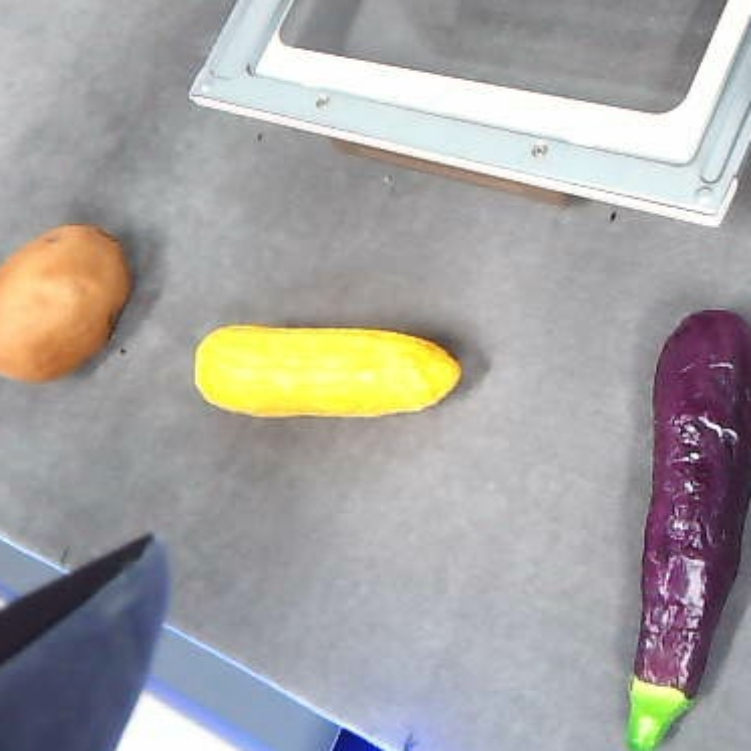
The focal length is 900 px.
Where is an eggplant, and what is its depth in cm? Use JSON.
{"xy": [699, 508], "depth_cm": 33.1}
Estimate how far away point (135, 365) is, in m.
0.495
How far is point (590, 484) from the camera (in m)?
0.387
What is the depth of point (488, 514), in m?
0.400
